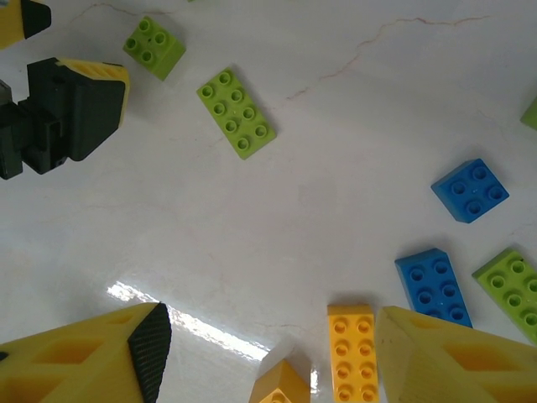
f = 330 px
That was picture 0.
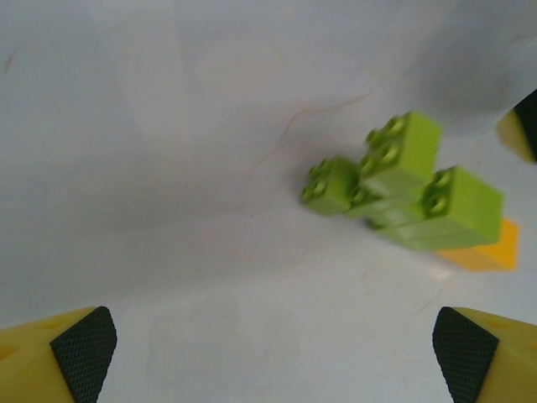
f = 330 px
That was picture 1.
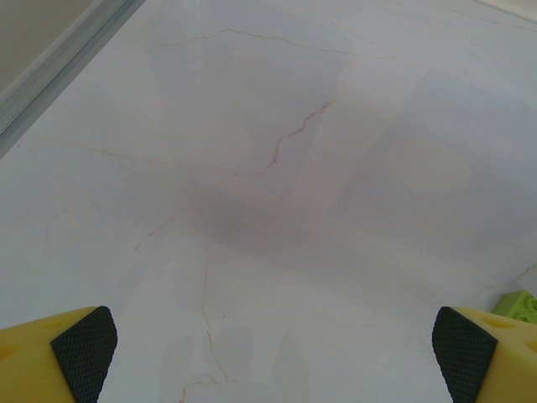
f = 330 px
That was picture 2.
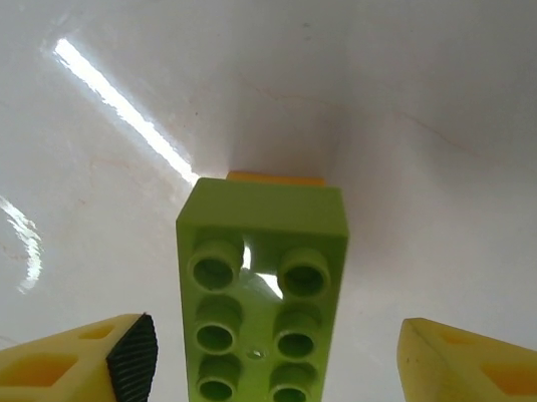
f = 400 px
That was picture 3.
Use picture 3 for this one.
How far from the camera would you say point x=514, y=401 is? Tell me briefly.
Around 5.8 cm.
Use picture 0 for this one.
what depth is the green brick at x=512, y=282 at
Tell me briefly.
Roughly 22.2 cm from the viewpoint.
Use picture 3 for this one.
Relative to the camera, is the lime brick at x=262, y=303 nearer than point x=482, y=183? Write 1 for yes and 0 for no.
1
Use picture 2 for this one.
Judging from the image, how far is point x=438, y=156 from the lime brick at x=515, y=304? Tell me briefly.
Around 12.7 cm, point to point.
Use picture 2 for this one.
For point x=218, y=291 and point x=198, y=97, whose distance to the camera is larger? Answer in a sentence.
I'd go with point x=198, y=97.
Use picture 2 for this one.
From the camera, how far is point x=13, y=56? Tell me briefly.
Roughly 28.3 cm.
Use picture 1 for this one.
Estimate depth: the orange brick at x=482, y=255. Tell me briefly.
Maybe 20.4 cm.
